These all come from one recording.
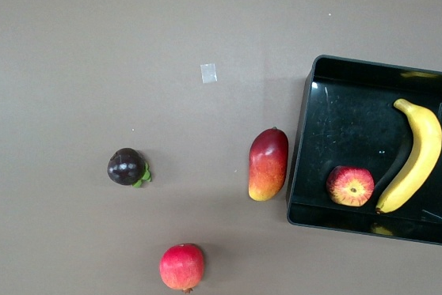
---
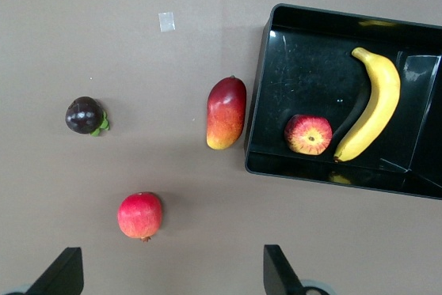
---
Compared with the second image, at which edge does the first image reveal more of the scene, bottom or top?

top

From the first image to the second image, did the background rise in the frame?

yes

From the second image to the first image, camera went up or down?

up

